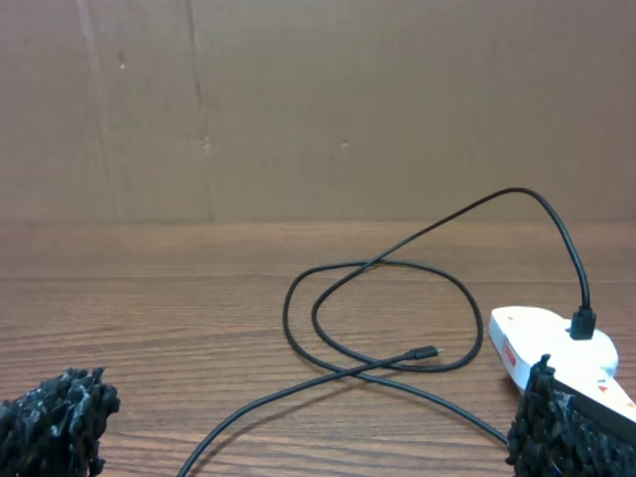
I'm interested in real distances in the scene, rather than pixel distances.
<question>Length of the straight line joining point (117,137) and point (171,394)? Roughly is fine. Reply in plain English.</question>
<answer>I get 41 cm.</answer>
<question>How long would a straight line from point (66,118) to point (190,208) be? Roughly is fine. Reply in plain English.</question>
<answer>Roughly 21 cm.</answer>
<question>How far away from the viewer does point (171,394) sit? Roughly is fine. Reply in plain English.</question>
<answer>It's about 34 cm away.</answer>
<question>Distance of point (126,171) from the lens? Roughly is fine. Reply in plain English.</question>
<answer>I'd say 62 cm.</answer>
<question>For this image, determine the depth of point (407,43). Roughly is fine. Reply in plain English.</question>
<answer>Looks like 54 cm.</answer>
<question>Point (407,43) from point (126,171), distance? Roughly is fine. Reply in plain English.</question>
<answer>42 cm or so.</answer>
